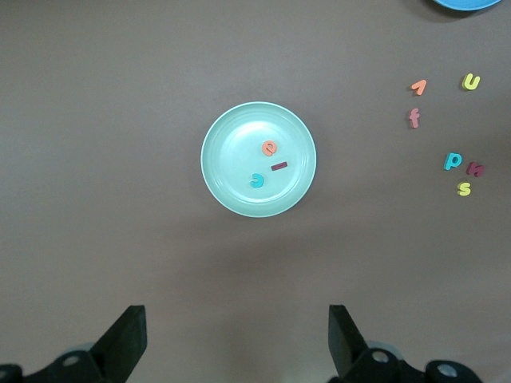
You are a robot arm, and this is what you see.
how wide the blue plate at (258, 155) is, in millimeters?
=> About 196 mm.
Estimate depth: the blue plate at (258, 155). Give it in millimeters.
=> About 547 mm.
